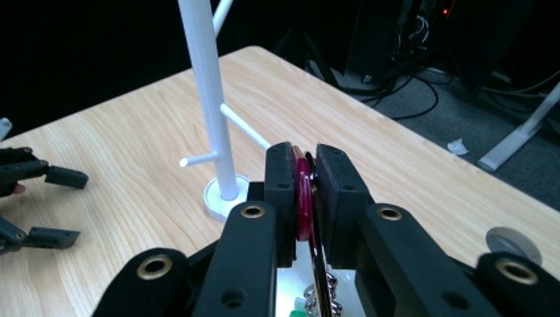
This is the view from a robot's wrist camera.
The scene depth at the white peg stand located at (210, 99) is 22.5 cm.
The z-distance from the camera to the surface at (259, 304) is 4.6 cm.
The scene depth at the surface at (151, 77) is 92.7 cm.
From the viewpoint of this photo, the surface at (176, 91) is 49.3 cm away.
The estimated depth of the surface at (185, 238) from the camera is 30.6 cm.
Measured from the camera, the surface at (419, 238) is 6.1 cm away.
